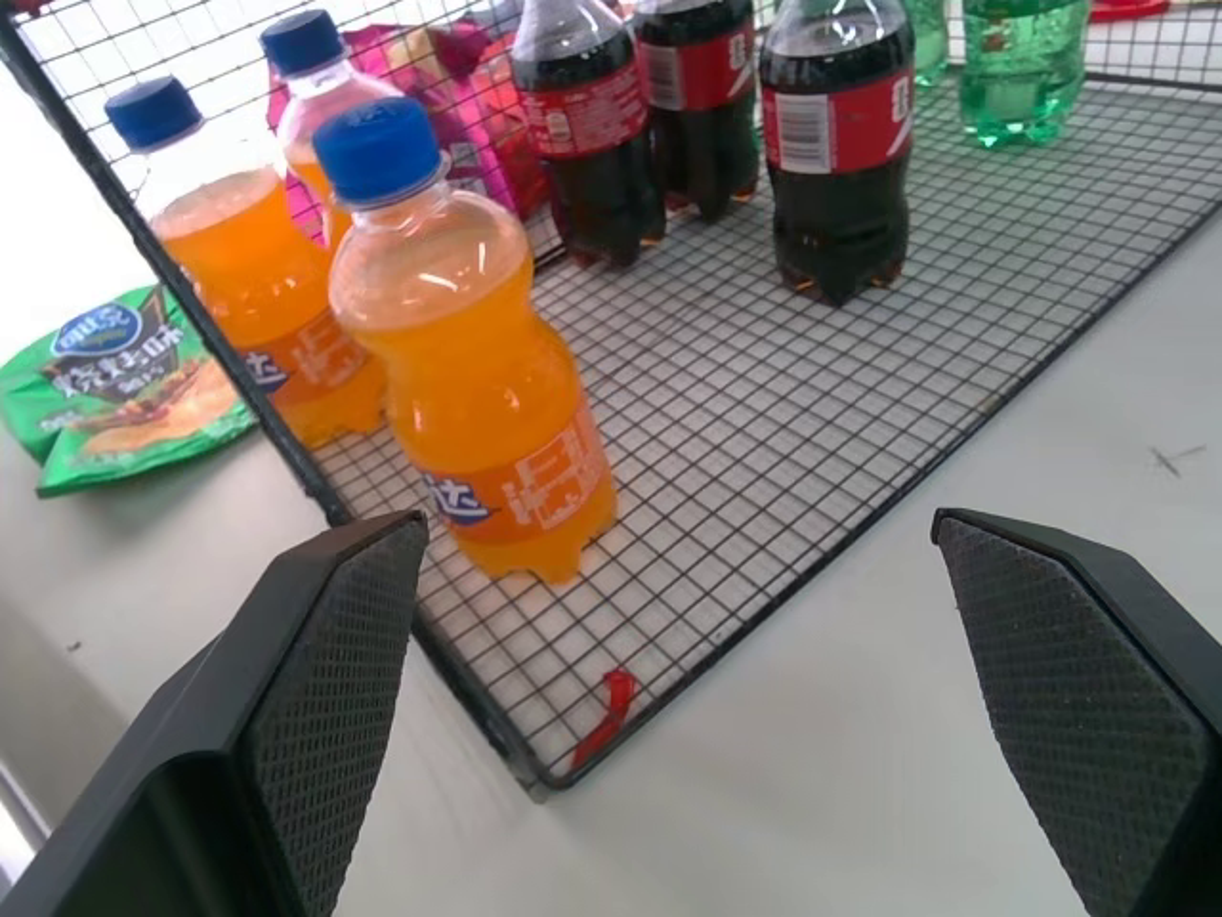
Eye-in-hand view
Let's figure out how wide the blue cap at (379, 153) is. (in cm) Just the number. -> 3
